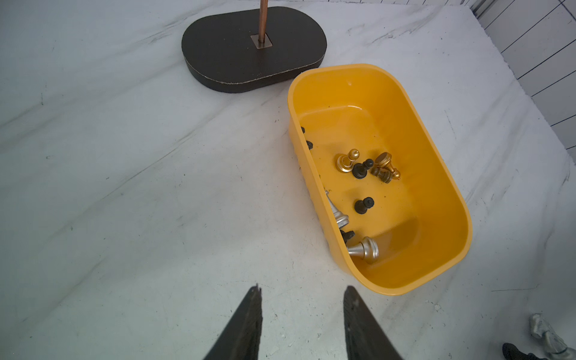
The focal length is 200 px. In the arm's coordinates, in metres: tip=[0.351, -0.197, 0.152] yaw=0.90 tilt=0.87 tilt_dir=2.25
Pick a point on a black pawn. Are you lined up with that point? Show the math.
Black pawn: pixel (361, 169)
Going straight down, the gripper lands at: (265, 277)
Error right in the picture ≈ 0.119 m
Error up in the picture ≈ 0.121 m
Picture right, in the arm's axes = (cos(yaw), sin(yaw)) = (cos(0.90), sin(0.90)) = (0.622, 0.783)
Picture up, in the arm's axes = (-sin(yaw), cos(yaw)) = (-0.783, 0.622)
Move = error right · picture right + error up · picture up = 0.119 · (0.622, 0.783) + 0.121 · (-0.783, 0.622) = (-0.021, 0.168) m
Goal = tip + move = (0.351, -0.197) + (-0.021, 0.168) = (0.330, -0.029) m
Length of the move = √((-0.021)² + 0.168²) = 0.169 m
Lined up (within 0.02 m)? 0.169 ≥ 0.02, so no
